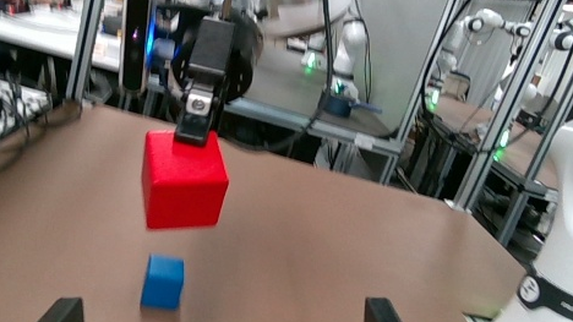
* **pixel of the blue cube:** x=162, y=280
